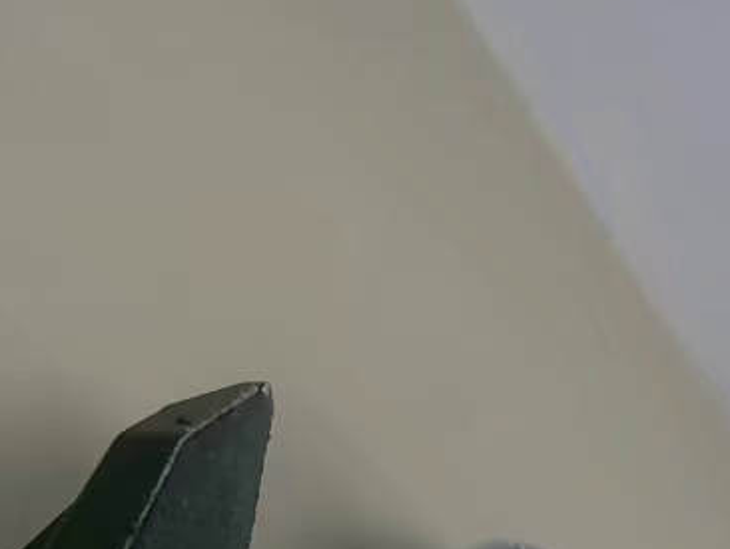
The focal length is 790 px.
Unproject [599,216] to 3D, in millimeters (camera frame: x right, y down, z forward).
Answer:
(163, -40, 540)

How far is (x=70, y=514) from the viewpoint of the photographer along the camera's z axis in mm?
67

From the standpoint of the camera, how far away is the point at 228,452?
0.087 m

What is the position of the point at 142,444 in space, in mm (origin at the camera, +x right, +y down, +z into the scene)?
(-21, 16, 75)

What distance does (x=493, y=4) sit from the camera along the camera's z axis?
0.507 metres

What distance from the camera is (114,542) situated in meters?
0.063

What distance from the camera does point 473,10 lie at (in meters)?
0.513

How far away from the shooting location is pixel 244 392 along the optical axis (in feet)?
0.314

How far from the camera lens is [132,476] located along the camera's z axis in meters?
0.070

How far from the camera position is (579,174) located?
0.533 metres

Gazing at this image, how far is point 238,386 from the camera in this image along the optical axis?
0.327 feet
